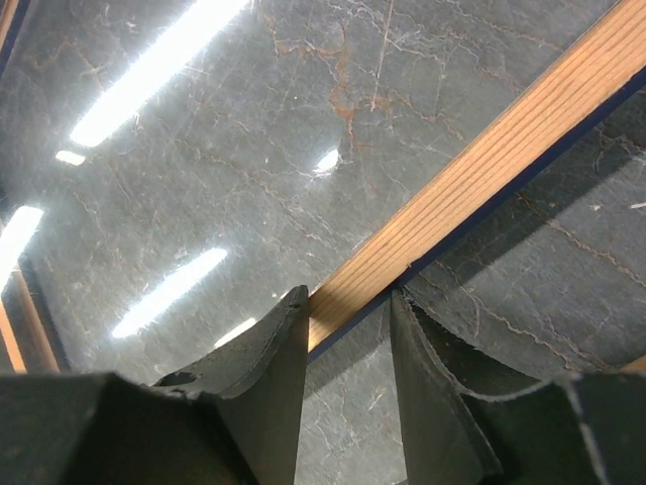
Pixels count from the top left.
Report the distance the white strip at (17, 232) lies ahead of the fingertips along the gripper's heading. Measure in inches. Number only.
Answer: 5.2
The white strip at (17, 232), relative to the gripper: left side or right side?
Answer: left
